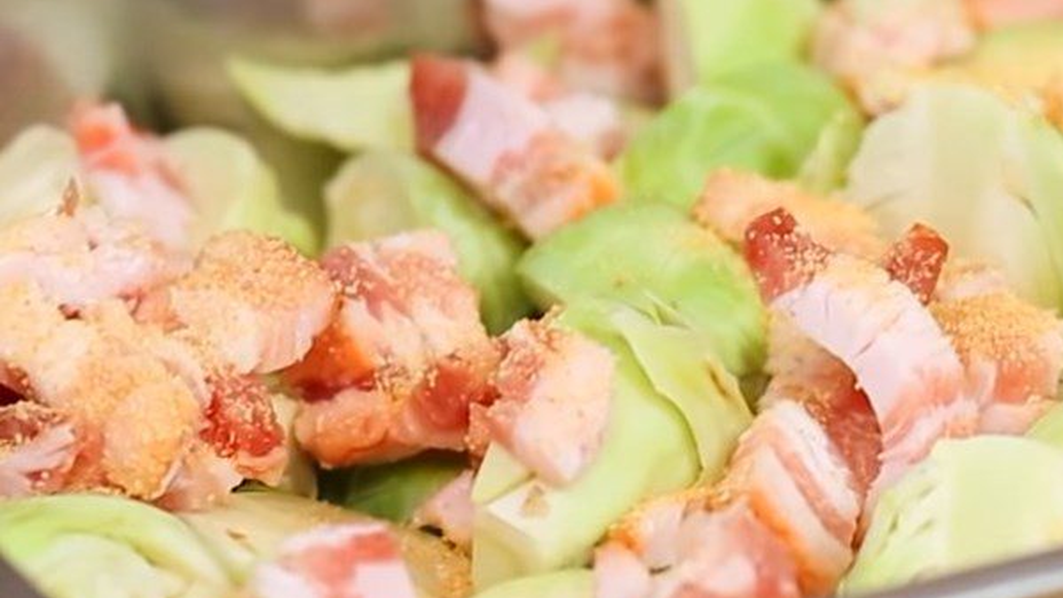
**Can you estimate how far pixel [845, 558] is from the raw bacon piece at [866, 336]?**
~2.6 centimetres

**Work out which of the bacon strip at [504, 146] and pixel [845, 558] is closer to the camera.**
pixel [845, 558]

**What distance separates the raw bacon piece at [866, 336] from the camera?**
~46.8 centimetres

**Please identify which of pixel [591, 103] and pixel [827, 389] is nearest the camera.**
pixel [827, 389]

